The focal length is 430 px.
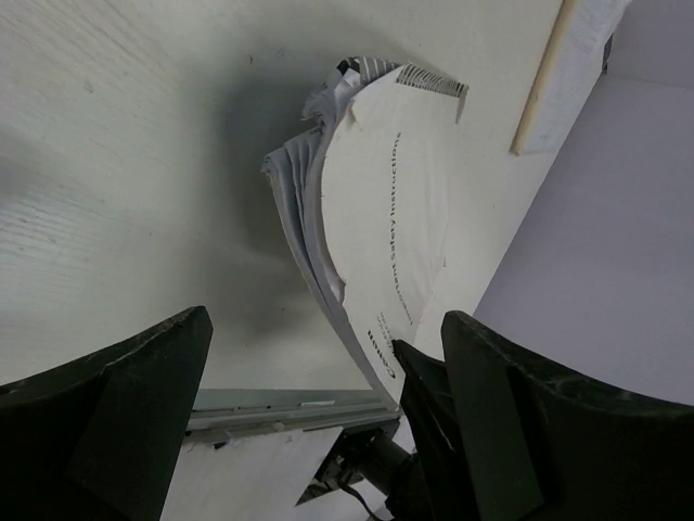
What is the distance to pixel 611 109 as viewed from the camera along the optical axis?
2.668ft

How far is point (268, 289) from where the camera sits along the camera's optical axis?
0.978 feet

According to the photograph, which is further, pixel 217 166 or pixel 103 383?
pixel 217 166

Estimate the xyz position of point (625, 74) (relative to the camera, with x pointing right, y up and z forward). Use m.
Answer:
(0.551, 0.366, 0.810)

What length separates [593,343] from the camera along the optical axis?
2.430 ft

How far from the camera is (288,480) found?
457 millimetres

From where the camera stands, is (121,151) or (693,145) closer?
(121,151)

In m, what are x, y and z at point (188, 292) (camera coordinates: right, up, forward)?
(-0.086, -0.016, 0.243)

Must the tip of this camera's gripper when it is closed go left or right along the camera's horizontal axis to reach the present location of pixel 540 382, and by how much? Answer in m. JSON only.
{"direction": "right", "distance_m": 0.043}

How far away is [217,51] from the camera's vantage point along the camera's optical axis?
197mm

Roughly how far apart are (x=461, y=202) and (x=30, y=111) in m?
0.439

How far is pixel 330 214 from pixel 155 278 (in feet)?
0.325

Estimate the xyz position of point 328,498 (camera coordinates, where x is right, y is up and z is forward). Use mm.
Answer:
(-15, -331, 598)

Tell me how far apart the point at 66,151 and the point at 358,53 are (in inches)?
7.16

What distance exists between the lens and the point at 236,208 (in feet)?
0.806

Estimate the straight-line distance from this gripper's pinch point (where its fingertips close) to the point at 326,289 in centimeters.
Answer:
5.9

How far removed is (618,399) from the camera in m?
0.066

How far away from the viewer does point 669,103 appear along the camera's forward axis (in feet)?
2.530

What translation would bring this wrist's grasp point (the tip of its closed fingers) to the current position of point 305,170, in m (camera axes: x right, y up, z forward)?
(-0.010, 0.060, 0.046)

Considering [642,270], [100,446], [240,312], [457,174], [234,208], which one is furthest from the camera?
[642,270]

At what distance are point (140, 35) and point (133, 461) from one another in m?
0.159

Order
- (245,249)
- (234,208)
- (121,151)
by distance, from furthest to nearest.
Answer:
(245,249)
(234,208)
(121,151)

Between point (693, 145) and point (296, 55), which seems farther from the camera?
point (693, 145)

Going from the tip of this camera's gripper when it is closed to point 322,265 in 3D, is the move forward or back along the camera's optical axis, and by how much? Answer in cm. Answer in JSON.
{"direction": "forward", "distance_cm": 5.4}

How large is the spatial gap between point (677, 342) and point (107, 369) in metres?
0.856

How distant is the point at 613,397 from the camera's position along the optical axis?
0.069 meters

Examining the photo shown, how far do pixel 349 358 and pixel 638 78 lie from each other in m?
0.803
